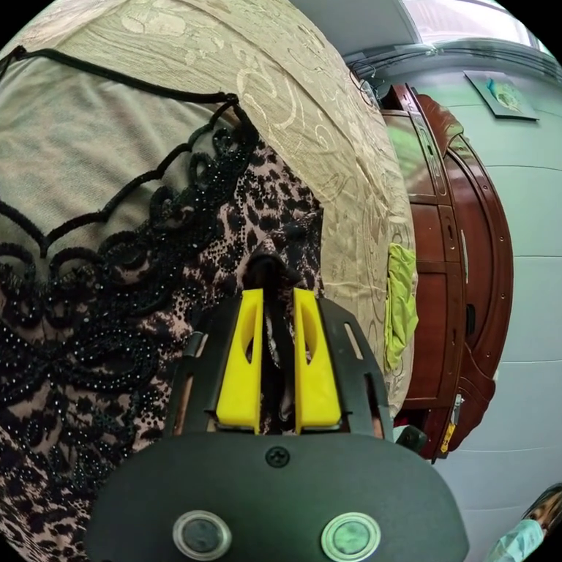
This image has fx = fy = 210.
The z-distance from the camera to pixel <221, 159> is 17.7 cm.
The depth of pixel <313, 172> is 32.5 cm.
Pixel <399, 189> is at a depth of 93.6 cm.
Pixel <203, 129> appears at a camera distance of 16.3 cm.
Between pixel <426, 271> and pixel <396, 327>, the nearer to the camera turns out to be pixel <396, 327>.
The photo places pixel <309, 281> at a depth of 26.4 cm.
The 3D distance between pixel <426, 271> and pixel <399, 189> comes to 45.4 cm.
